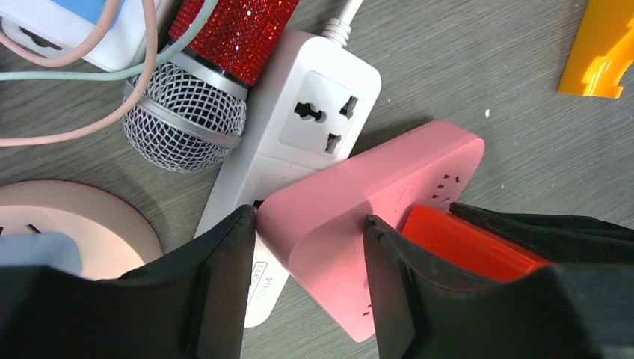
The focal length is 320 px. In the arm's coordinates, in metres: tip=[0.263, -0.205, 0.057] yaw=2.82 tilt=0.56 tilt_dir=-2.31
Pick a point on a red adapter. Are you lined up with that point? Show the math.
Red adapter: at (467, 243)
Going straight down, the gripper lands at: (310, 220)
Offset right in the image: about 0.064 m
Offset up in the image: about -0.006 m
Image right, in the arm's axes = (cos(yaw), sin(yaw)) = (cos(2.82), sin(2.82)) = (-0.949, 0.316)
Image up, in the arm's axes = (-sin(yaw), cos(yaw)) = (-0.316, -0.949)
Move = offset right * image right + offset up * image up = 0.064 * (-0.949, 0.316) + (-0.006) * (-0.316, -0.949) = (-0.059, 0.026) m
Target = tip + move = (0.263, -0.205) + (-0.059, 0.026) = (0.204, -0.179) m
Distance to move = sqrt((-0.059)^2 + 0.026^2) = 0.064 m
Lined up (within 0.02 m)? 0.064 >= 0.02, so no
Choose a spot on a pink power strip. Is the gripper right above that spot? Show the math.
Pink power strip: at (366, 202)
Going straight down, the gripper lands at: (310, 220)
Offset right in the image: about 0.024 m
Offset up in the image: about 0.010 m
Image right, in the arm's axes = (cos(yaw), sin(yaw)) = (cos(2.82), sin(2.82)) = (-0.949, 0.316)
Image up, in the arm's axes = (-sin(yaw), cos(yaw)) = (-0.316, -0.949)
Move = offset right * image right + offset up * image up = 0.024 * (-0.949, 0.316) + 0.010 * (-0.316, -0.949) = (-0.026, -0.002) m
Target = tip + move = (0.263, -0.205) + (-0.026, -0.002) = (0.237, -0.207) m
Distance to move = sqrt((-0.026)^2 + (-0.002)^2) = 0.026 m
Lined up (within 0.02 m)? 0.026 >= 0.02, so no
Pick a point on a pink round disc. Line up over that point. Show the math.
Pink round disc: at (67, 217)
Going straight down, the gripper lands at: (310, 220)
Offset right in the image: about -0.106 m
Offset up in the image: about 0.003 m
Image right, in the arm's axes = (cos(yaw), sin(yaw)) = (cos(2.82), sin(2.82)) = (-0.949, 0.316)
Image up, in the arm's axes = (-sin(yaw), cos(yaw)) = (-0.316, -0.949)
Move = offset right * image right + offset up * image up = -0.106 * (-0.949, 0.316) + 0.003 * (-0.316, -0.949) = (0.100, -0.036) m
Target = tip + move = (0.263, -0.205) + (0.100, -0.036) = (0.363, -0.241) m
Distance to move = sqrt(0.100^2 + (-0.036)^2) = 0.106 m
Lined up to begin with (within 0.02 m)? 0.106 >= 0.02, so no
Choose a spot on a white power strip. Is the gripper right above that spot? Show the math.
White power strip: at (299, 142)
Going straight down, the gripper lands at: (310, 220)
Offset right in the image: about -0.002 m
Offset up in the image: about 0.033 m
Image right, in the arm's axes = (cos(yaw), sin(yaw)) = (cos(2.82), sin(2.82)) = (-0.949, 0.316)
Image up, in the arm's axes = (-sin(yaw), cos(yaw)) = (-0.316, -0.949)
Move = offset right * image right + offset up * image up = -0.002 * (-0.949, 0.316) + 0.033 * (-0.316, -0.949) = (-0.009, -0.032) m
Target = tip + move = (0.263, -0.205) + (-0.009, -0.032) = (0.254, -0.237) m
Distance to move = sqrt((-0.009)^2 + (-0.032)^2) = 0.033 m
Lined up (within 0.02 m)? 0.033 >= 0.02, so no
